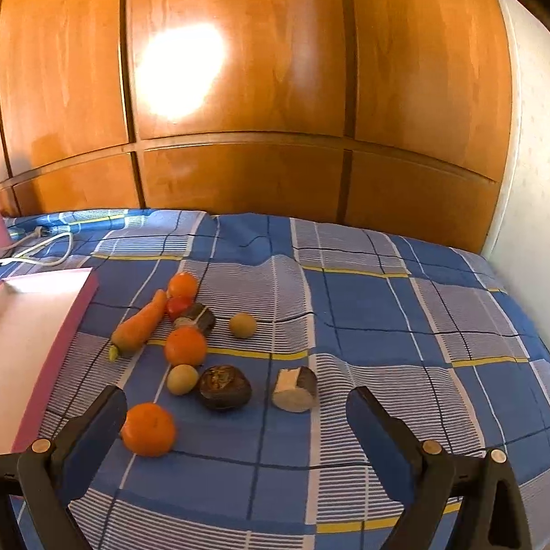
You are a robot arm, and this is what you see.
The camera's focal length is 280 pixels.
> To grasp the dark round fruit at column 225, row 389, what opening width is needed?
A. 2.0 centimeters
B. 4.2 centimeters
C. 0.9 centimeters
B
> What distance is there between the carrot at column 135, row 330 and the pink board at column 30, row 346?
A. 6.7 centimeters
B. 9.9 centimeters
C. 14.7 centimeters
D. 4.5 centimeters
C
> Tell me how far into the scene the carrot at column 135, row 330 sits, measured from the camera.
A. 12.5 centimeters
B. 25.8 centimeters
B
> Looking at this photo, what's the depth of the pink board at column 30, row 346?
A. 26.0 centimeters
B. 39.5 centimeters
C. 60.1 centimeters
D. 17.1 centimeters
A
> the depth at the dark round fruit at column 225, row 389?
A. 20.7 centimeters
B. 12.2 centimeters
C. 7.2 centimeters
A
